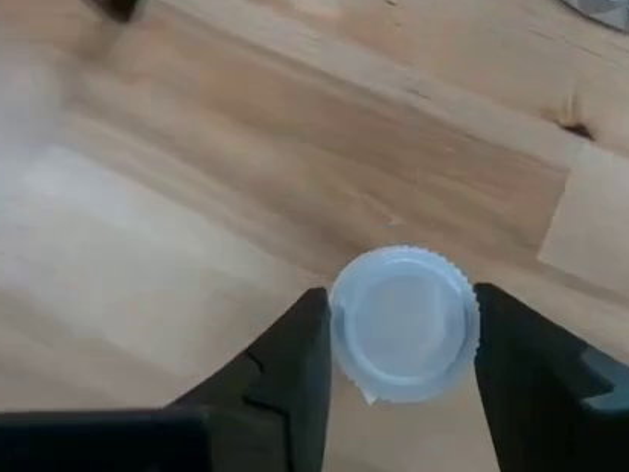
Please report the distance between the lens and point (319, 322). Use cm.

8.6

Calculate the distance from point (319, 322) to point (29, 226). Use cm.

12.7

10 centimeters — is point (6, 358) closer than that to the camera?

no

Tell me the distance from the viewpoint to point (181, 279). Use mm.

165

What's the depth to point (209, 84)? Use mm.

167

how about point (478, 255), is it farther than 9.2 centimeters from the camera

yes

